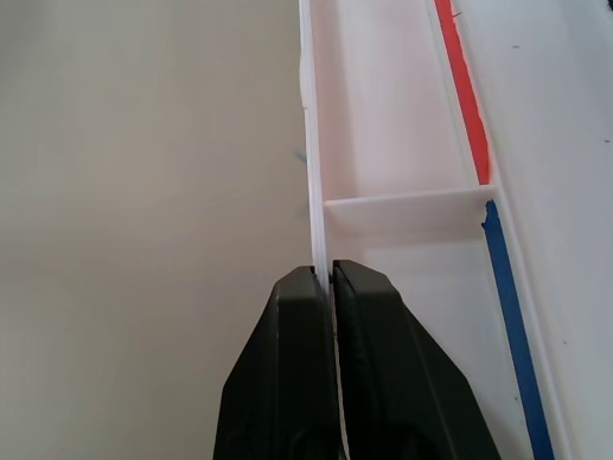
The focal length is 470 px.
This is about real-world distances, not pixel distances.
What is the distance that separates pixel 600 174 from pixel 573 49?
0.127 ft

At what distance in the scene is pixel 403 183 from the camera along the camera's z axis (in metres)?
0.12

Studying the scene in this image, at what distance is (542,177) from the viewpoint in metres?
0.12

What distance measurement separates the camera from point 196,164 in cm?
15.6

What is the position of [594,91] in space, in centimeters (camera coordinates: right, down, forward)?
(7.5, -3.6, 12.5)

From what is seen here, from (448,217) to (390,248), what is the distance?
1.6cm

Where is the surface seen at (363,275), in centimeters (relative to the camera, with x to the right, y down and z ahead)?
(1.0, 0.8, 8.7)

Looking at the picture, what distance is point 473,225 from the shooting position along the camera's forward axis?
116 millimetres

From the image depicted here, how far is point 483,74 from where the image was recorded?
0.13 meters

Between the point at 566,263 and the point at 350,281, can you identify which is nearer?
the point at 350,281

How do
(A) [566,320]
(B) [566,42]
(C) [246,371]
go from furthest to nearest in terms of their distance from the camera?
(B) [566,42] > (A) [566,320] > (C) [246,371]

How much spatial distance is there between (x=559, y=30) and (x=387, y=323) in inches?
4.34

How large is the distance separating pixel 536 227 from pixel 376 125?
0.163 feet

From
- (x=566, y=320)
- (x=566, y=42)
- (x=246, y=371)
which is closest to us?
(x=246, y=371)

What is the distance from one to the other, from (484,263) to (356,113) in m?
0.06

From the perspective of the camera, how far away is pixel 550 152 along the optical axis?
0.12 m

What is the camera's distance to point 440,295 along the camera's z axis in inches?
4.33

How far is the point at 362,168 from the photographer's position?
12.8 cm

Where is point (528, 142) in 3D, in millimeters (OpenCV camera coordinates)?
(56, -22, 122)

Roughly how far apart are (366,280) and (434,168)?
0.171 feet

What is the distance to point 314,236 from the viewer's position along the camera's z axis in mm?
104
